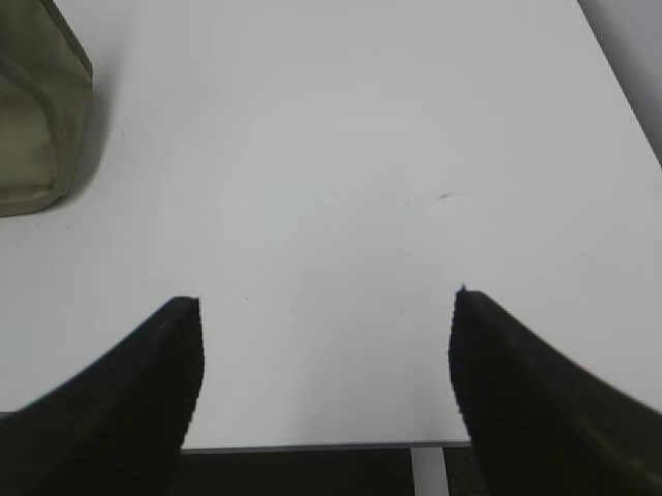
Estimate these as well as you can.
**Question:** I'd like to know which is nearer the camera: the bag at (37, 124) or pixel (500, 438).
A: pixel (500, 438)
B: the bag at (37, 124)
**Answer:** A

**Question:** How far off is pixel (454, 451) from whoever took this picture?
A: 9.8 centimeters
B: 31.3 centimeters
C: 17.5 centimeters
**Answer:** B

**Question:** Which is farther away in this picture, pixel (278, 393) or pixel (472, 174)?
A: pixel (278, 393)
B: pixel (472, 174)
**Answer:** B

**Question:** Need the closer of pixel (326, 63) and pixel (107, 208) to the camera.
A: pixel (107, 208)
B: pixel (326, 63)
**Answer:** A

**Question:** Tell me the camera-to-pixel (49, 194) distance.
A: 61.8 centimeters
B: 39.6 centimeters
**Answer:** B

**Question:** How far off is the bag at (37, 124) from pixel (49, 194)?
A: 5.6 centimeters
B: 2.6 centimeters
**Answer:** A

